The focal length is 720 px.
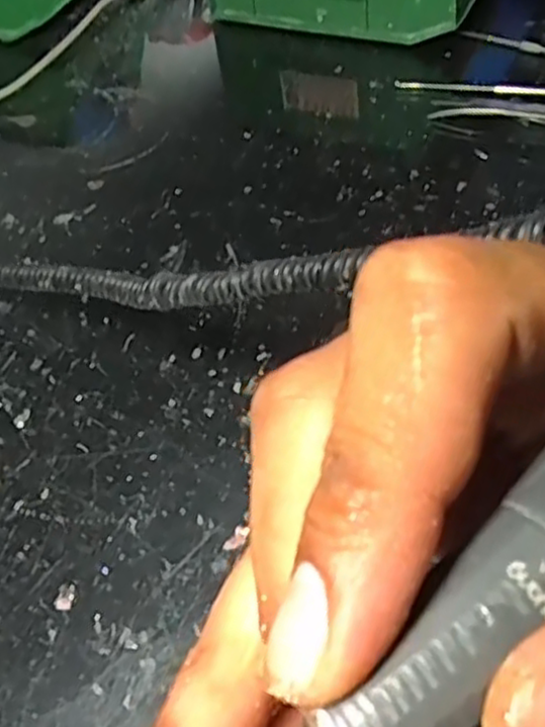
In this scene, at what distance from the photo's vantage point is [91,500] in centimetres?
25.8

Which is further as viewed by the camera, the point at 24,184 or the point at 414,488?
the point at 24,184

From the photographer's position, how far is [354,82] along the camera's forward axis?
1.478 feet

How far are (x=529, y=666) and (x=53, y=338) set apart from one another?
266 millimetres

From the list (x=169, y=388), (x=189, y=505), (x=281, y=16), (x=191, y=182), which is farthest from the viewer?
(x=281, y=16)

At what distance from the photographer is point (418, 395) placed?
8.1 cm

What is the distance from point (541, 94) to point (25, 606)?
334mm

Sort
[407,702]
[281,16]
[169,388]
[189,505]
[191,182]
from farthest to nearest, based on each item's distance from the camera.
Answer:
[281,16]
[191,182]
[169,388]
[189,505]
[407,702]

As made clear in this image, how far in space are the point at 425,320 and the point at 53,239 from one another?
0.299 m

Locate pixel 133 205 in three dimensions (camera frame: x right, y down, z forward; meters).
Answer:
(-0.069, -0.079, 0.358)

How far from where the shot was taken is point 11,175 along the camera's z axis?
0.385 meters

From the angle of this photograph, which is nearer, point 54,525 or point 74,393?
point 54,525

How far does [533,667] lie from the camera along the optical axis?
7.5 centimetres

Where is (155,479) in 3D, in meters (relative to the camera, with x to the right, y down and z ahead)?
(-0.042, 0.041, 0.261)

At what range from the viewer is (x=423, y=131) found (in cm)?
36.8

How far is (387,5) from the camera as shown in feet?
1.332

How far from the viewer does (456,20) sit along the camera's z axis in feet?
1.284

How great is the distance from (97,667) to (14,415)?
0.352 feet

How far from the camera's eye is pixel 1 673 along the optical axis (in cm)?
22.5

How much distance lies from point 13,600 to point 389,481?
0.646 ft

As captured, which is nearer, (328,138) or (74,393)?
(74,393)

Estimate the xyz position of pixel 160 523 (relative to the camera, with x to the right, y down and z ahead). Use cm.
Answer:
(-3.8, 5.4, 25.0)

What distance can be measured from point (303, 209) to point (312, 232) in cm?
1.6
